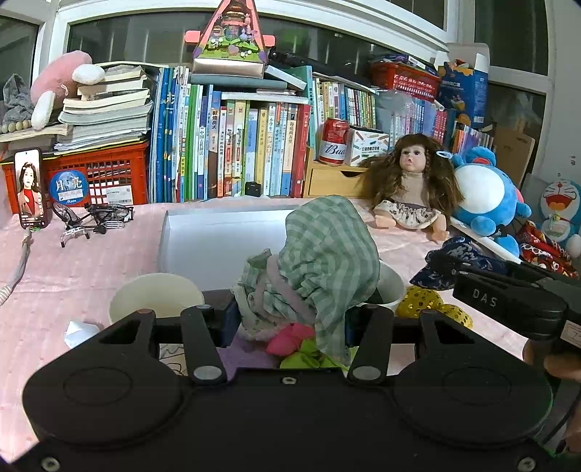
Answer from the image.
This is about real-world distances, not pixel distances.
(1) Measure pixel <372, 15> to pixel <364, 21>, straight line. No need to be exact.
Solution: 0.04 m.
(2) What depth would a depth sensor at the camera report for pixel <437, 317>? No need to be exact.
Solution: 0.08 m.
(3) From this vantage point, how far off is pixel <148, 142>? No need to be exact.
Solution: 0.48 m.
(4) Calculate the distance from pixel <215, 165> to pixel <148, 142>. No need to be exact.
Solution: 0.16 m.
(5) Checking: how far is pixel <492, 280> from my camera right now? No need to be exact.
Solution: 0.14 m.
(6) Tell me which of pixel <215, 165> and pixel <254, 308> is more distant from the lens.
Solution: Pixel <215, 165>.
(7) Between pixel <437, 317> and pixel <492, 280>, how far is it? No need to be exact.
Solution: 0.10 m.
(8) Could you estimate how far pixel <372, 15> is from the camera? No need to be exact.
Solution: 0.62 m.
